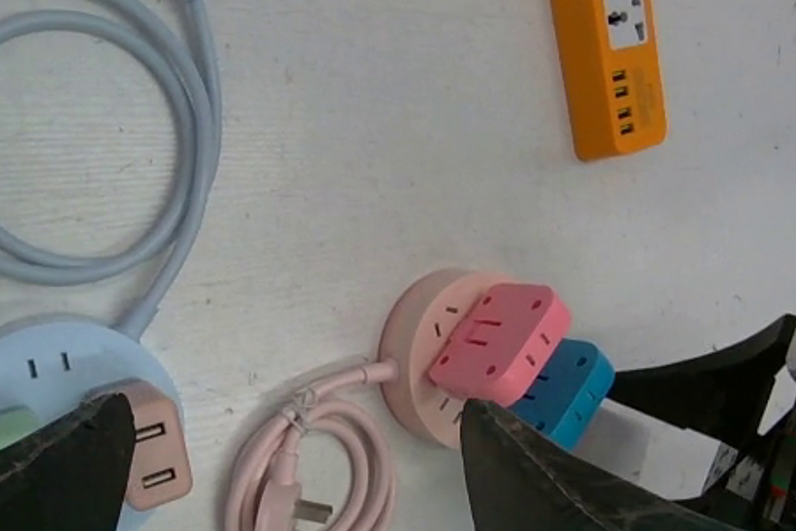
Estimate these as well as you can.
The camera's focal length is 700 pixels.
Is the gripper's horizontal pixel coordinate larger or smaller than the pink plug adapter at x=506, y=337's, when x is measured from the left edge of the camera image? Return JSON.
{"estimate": "smaller"}
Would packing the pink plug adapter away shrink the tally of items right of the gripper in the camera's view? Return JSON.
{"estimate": "yes"}
